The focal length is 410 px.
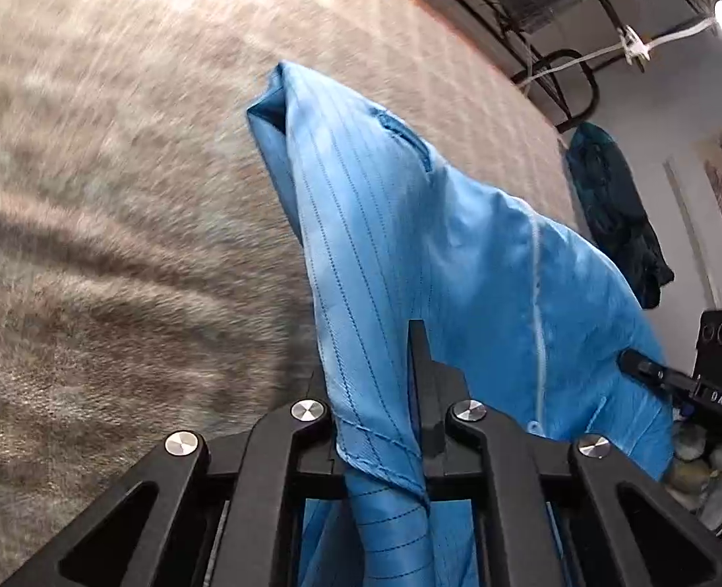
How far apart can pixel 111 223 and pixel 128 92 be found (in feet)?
0.21

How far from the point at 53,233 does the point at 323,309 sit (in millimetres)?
110

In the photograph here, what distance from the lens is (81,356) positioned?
0.386 feet

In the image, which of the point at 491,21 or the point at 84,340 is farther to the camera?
the point at 491,21

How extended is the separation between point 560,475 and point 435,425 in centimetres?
2.9

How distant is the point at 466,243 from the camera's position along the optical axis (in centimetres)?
17.7

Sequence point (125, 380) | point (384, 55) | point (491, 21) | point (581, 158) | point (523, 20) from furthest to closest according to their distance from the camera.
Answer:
point (491, 21) > point (523, 20) > point (581, 158) > point (384, 55) > point (125, 380)

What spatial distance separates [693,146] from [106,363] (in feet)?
5.52

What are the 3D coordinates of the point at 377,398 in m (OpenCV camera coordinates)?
(0.003, 0.023, 0.088)

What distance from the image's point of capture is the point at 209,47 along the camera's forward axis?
0.583 ft

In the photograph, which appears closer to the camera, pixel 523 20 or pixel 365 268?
pixel 365 268

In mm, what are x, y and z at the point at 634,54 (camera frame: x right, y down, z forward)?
(767, -637, 797)

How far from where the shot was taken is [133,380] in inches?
5.06

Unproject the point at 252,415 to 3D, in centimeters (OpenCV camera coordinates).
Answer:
(-4.4, 5.0, 15.6)

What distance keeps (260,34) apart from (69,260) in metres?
0.17

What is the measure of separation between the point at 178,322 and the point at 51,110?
10.5 cm

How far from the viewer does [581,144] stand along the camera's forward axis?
1.812 ft

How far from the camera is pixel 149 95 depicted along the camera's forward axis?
0.15 metres

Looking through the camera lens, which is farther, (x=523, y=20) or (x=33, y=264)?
(x=523, y=20)

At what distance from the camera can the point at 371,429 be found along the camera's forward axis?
83 millimetres

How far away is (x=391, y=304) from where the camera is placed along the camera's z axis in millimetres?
105

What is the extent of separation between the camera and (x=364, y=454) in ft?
0.26

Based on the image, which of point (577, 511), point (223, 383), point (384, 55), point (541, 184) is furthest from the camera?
point (541, 184)
